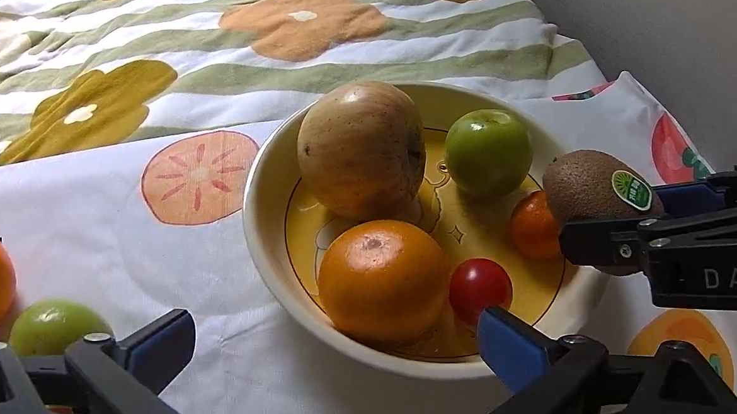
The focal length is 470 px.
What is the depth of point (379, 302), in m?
0.189
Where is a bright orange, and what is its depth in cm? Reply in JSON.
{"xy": [383, 275], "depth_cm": 19.1}
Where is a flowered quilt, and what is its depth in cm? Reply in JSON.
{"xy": [202, 33], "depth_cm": 74.7}
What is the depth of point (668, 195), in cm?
17.5
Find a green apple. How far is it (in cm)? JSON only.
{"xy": [489, 153], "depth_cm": 24.9}
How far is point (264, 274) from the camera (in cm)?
20.8
